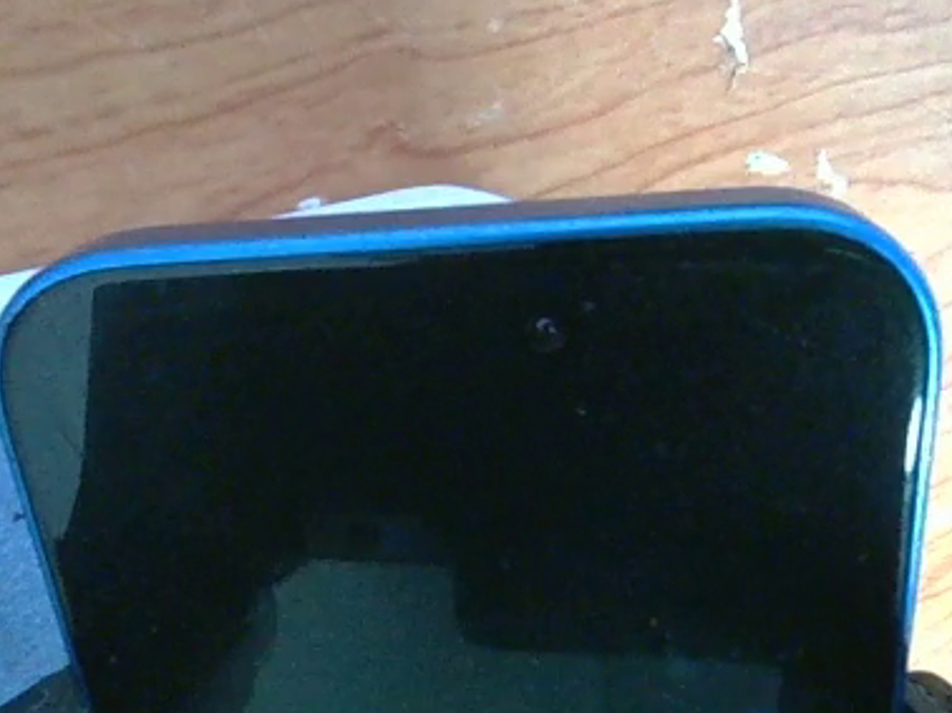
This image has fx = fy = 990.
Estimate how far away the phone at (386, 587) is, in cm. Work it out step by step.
Actual size ≈ 7.0 cm
Opposite edges: (54, 593), (916, 580)
Apparent size = sqrt((916 - 54)^2 + (593 - 580)^2) = 862 px
Depth = focal length * actual size / apparent size = 990 * 7.0 / 862 = 8.0 cm
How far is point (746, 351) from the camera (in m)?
0.074
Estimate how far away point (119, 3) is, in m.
0.087
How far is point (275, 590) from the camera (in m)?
0.081
